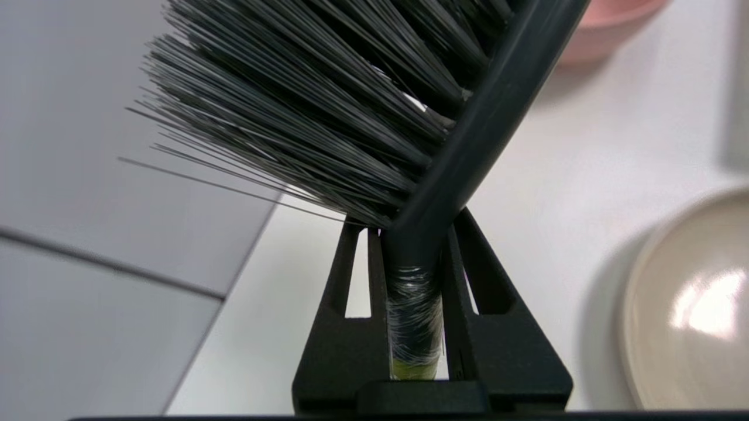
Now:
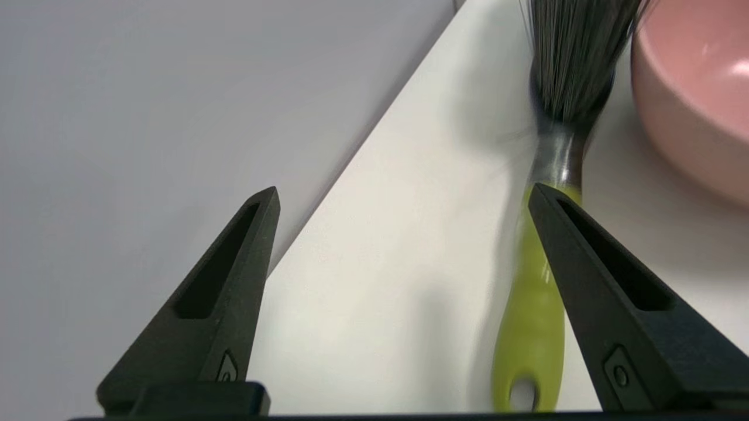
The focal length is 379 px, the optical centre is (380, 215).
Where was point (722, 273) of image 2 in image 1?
[588, 94]
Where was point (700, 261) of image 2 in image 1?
[578, 90]
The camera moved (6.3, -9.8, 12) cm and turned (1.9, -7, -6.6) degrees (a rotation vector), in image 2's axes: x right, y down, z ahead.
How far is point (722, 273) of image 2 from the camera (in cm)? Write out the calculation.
Same point in image 1: (588, 94)
Lens distortion: small
With the camera's turn undone = (588, 94) rotated by (-1.9, 7, 6.6) degrees = (664, 128)
Shift in y = 128 - 273 = -145 px
Pixels from centre = 128 - 215 = -87 px
Depth = (focal length * move down - pixels from centre * move ahead) / shift = (379 * (-9.8) - (-87) * 12) / (-145) = (-3714.2 - (-1044)) / (-145) = -2670.2 / (-145) = 18.4 cm
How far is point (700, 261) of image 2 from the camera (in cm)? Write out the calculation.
Same point in image 1: (578, 90)
Lens distortion: small
With the camera's turn undone = (578, 90) rotated by (-1.9, 7, 6.6) degrees = (653, 122)
Shift in y = 122 - 261 = -139 px
Pixels from centre = 122 - 215 = -93 px
Depth = (focal length * move down - pixels from centre * move ahead) / shift = (379 * (-9.8) - (-93) * 12) / (-139) = (-3714.2 - (-1116)) / (-139) = -2598.2 / (-139) = 18.7 cm
